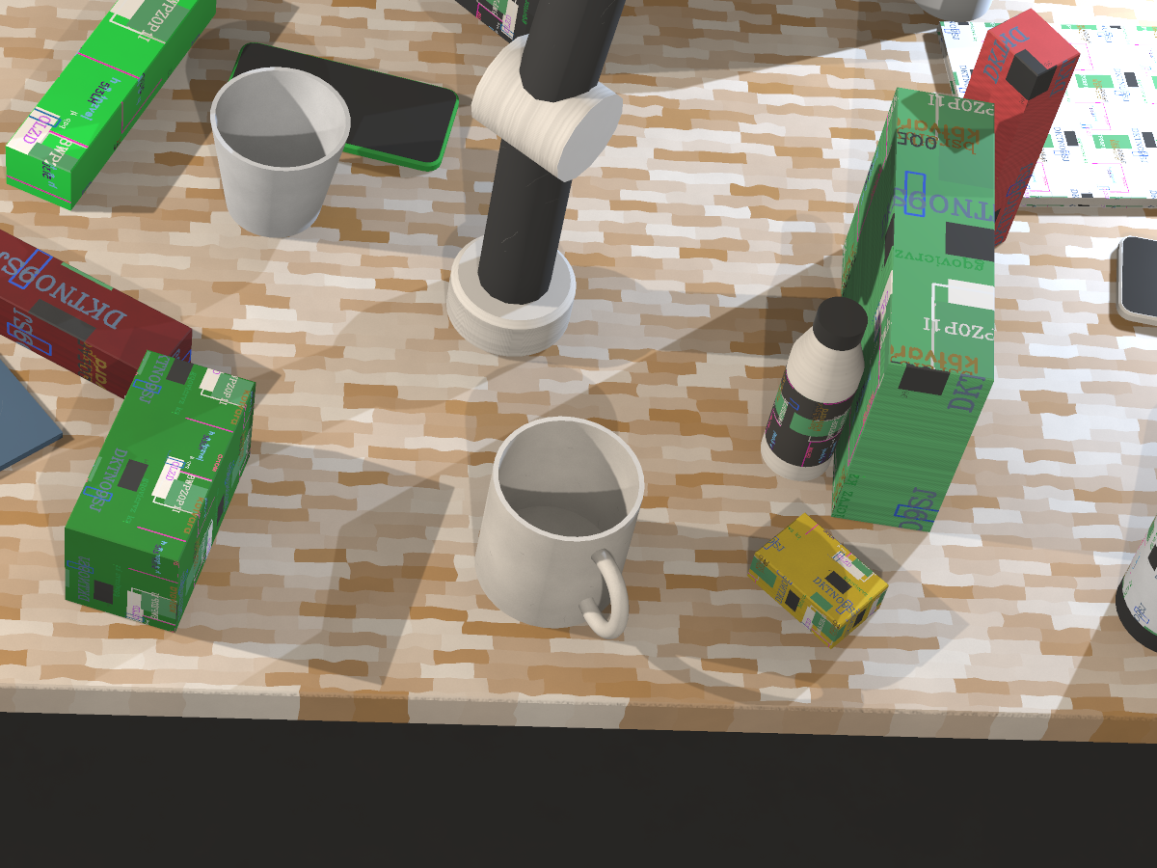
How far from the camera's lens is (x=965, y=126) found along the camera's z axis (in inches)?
67.84

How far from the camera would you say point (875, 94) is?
1.945 meters

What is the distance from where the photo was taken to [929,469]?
1679mm

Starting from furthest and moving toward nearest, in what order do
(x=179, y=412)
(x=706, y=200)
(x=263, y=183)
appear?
(x=706, y=200), (x=263, y=183), (x=179, y=412)

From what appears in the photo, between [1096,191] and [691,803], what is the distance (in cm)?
93.8

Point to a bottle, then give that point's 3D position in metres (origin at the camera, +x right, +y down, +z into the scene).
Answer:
(816, 392), at (0.140, -0.025, 1.669)

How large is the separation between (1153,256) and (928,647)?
1.183 feet

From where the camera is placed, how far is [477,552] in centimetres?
165.8

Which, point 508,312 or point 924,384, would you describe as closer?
point 924,384

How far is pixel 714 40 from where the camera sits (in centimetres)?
195.4

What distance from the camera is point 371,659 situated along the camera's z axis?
5.318ft

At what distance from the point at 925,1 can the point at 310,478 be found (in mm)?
604

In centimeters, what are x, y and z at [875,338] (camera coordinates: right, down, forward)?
(17.4, -5.6, 166.4)

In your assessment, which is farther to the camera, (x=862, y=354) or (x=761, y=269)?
(x=761, y=269)

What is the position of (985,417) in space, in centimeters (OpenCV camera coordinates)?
(25.7, -1.1, 179.1)

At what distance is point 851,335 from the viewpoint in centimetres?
163.9

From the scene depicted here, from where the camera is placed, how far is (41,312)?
1687mm

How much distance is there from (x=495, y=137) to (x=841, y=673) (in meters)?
0.448
